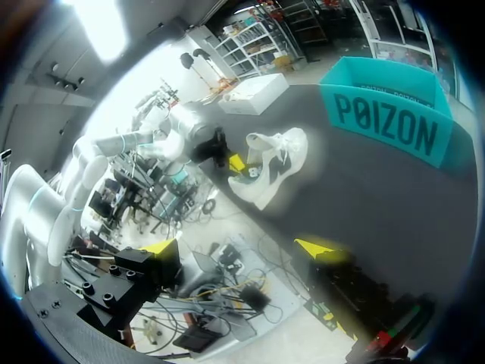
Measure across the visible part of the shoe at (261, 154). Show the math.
Physical size ~ 14.4 cm
Opposite edges: (246, 141), (286, 177)
Size in pixels = sqrt((286 - 246)**2 + (177 - 141)**2) = 54 px
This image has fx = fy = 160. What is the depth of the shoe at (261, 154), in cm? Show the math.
Distance = focal length * physical size / size in pixels = 160 * 14.4 / 54 = 42.7 cm
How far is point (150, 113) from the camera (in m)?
3.618
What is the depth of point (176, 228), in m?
1.964
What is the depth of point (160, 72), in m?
3.430
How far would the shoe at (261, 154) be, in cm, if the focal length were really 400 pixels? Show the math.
Distance = focal length * physical size / size in pixels = 400 * 14.4 / 54 = 106.7 cm
